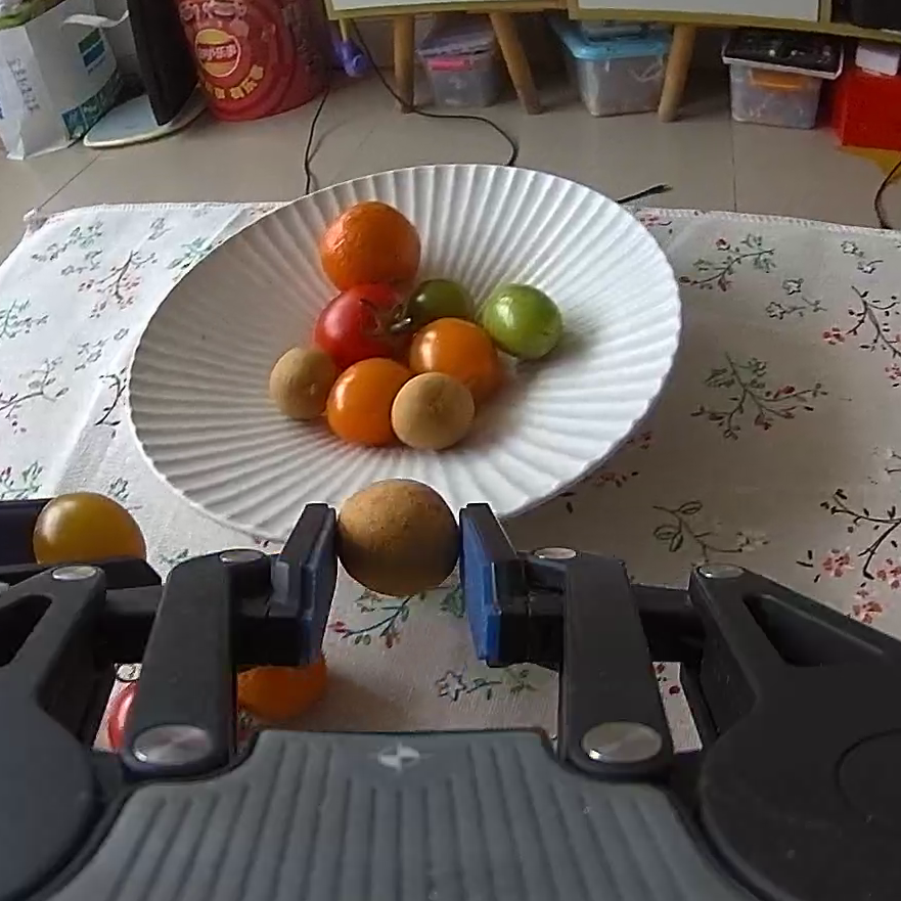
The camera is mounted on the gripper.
> Would turning the camera right swing it away from or toward the white ribbed plate at (211,433)?
Options: toward | away from
away from
> Does hugging the right side of the frame give more or less clearance from the white ribbed plate at (211,433) than hugging the left side?
Options: less | more
more
> If you subtract the horizontal image position of the green fruit at (517,317) from that of the red tomato at (353,326), measured from the left edge, is the result positive?
Options: no | yes
no
> Leave the leftmost of the two items and take the other. Which one gets taken, the red tomato at (353,326) or the green fruit at (517,317)?
Options: the red tomato | the green fruit
the green fruit
